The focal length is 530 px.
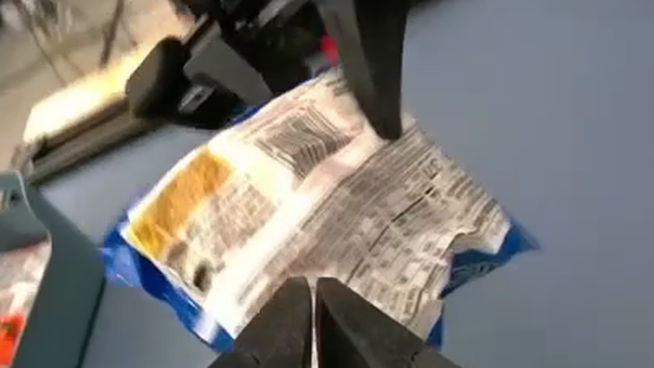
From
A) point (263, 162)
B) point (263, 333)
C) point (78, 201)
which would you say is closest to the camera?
point (263, 333)

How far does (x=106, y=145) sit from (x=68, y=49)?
2.731 meters

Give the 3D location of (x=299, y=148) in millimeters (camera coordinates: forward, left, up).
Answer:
(176, 10, 12)

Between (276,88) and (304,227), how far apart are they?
0.093 metres

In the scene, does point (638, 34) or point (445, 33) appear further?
point (445, 33)

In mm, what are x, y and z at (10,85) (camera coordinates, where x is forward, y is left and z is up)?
(3016, 1930, 609)

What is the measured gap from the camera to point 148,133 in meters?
0.581

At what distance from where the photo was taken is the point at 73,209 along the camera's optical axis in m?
0.563

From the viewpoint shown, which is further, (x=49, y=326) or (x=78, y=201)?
(x=78, y=201)

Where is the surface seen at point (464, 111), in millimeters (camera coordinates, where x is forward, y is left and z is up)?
(406, -100, 53)

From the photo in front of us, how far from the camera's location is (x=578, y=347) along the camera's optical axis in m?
0.288

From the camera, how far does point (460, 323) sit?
0.319 meters

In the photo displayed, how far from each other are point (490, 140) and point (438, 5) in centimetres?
16.3

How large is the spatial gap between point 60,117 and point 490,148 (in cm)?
55.1

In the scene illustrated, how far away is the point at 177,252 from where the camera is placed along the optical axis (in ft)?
0.510

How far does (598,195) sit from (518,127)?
0.240 feet

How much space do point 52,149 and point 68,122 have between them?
4.1 centimetres

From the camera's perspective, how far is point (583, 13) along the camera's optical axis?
1.346 ft

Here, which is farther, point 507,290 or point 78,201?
point 78,201

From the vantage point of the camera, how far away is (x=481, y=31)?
44.3 cm

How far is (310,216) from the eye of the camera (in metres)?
0.165

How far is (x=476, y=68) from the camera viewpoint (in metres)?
0.424

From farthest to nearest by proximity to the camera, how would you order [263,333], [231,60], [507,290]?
[507,290], [231,60], [263,333]
